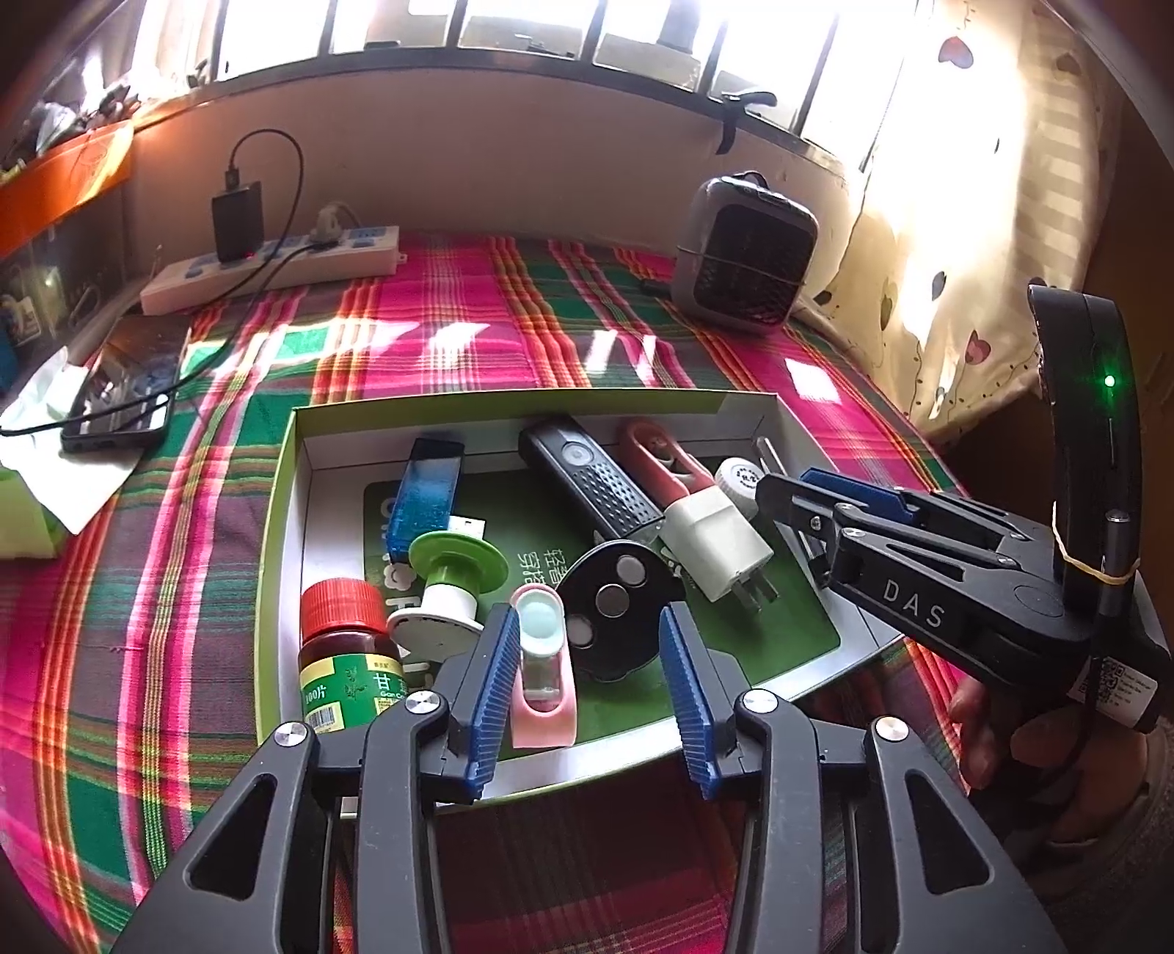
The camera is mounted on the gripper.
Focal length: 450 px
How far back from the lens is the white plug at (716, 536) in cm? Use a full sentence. Relative to the camera, the white plug at (716, 536) sits at a depth of 17.2cm.
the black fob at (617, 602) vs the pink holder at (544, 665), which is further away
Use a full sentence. Of the black fob at (617, 602) and the pink holder at (544, 665), the camera is farther from the black fob.
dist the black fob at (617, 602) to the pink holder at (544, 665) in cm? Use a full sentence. Measured in 3D, the distance from the black fob at (617, 602) to the pink holder at (544, 665) is 3.3cm.
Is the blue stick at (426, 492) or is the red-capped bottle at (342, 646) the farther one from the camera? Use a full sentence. Between the blue stick at (426, 492) and the red-capped bottle at (342, 646), the greater distance from the camera belongs to the blue stick.
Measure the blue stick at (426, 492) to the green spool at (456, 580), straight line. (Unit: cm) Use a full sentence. Measured in 3D, the distance from the blue stick at (426, 492) to the green spool at (456, 580) is 4.5cm.
